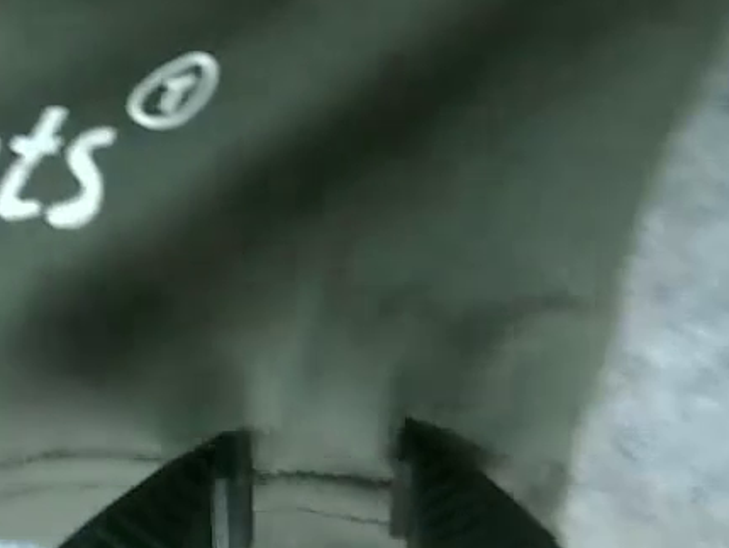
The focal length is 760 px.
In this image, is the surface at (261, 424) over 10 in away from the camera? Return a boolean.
false

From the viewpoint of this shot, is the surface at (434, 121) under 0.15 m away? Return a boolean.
true

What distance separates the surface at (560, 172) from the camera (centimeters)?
The camera is 11.4 cm from the surface at (560, 172).

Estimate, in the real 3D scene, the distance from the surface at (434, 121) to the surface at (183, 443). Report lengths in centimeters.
Roughly 6.4 cm in a straight line.

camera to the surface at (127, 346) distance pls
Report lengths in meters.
It's 0.116 m away.

